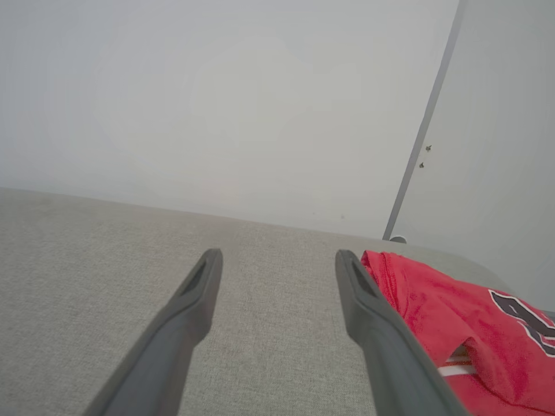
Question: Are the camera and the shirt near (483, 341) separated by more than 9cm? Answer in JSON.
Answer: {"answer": true}

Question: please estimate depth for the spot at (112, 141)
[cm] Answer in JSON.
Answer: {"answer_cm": 53.2}

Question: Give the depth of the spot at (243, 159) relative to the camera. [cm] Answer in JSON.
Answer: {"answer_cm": 55.2}

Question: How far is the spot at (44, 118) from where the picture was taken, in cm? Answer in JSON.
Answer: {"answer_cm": 51.2}

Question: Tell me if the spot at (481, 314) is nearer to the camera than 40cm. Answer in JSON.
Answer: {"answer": true}

